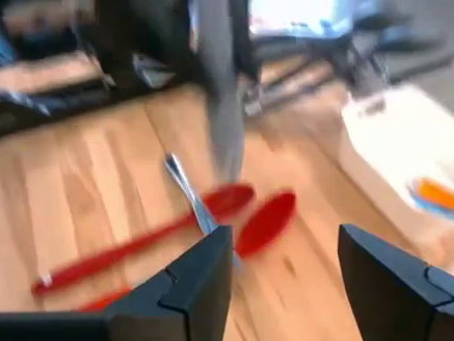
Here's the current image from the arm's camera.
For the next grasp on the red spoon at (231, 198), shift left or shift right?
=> left
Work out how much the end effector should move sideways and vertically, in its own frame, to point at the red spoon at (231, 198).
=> left: 48 mm, then down: 111 mm
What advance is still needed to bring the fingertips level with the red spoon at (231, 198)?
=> 304 mm
